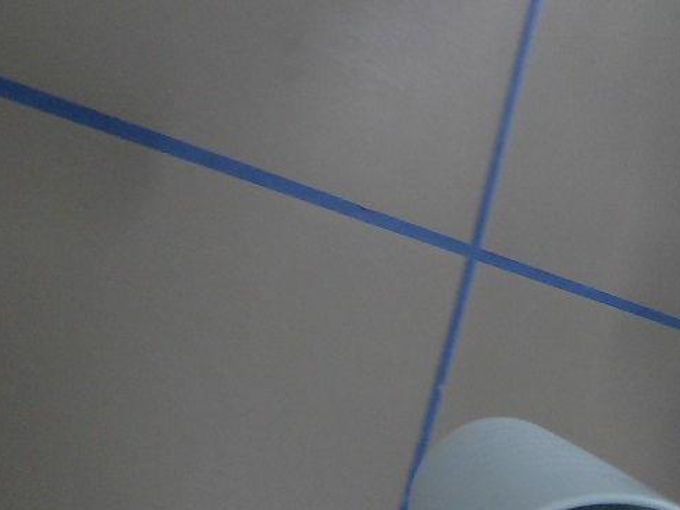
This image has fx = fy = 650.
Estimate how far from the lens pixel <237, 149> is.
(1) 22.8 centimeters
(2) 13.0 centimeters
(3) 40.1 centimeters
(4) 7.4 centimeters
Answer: 3
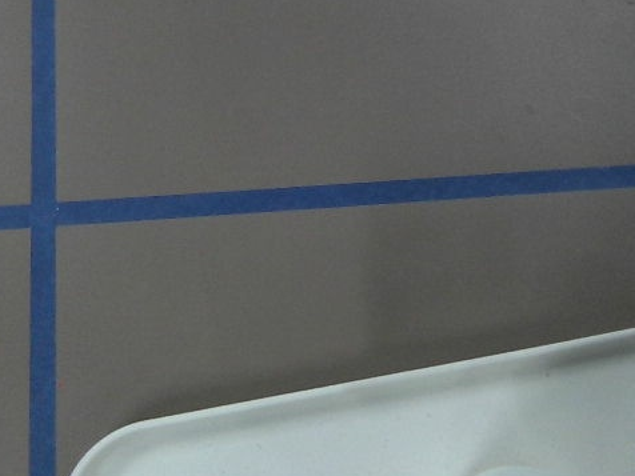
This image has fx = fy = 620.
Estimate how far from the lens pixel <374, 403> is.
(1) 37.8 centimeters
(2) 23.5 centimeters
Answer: 2
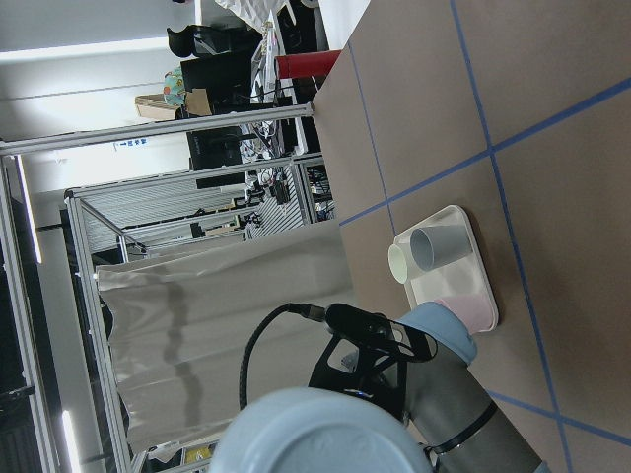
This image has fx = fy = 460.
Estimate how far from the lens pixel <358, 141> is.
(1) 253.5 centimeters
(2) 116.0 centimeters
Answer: 2
